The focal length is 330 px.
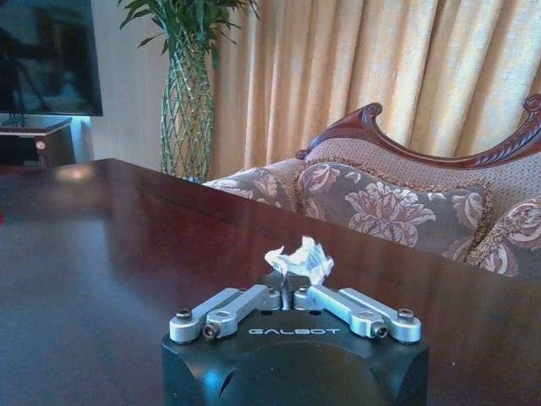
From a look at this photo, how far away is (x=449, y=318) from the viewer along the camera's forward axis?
0.717 feet

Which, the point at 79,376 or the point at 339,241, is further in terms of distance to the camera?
the point at 339,241

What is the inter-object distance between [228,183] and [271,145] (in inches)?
46.55

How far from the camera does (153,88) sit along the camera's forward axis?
8.483ft

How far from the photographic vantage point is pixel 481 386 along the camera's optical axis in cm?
16.9

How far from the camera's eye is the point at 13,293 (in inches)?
8.75

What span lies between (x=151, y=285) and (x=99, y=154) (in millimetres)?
2418

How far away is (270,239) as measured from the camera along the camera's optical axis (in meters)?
0.319

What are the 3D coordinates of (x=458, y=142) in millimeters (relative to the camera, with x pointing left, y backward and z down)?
(-1026, -1758, -333)

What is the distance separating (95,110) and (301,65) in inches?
51.86

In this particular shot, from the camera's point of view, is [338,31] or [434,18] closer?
[434,18]

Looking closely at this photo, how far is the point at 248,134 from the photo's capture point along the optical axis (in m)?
2.428

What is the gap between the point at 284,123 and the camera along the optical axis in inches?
90.57

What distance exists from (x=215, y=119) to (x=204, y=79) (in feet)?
2.557

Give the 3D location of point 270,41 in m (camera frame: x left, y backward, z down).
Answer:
(-0.028, -2.206, -1.097)

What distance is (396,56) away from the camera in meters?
1.827

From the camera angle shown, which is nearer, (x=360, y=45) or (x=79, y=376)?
(x=79, y=376)

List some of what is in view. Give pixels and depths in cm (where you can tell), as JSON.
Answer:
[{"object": "white crumpled scrap", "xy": [301, 259]}, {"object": "sofa", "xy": [405, 204], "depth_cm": 120.2}]
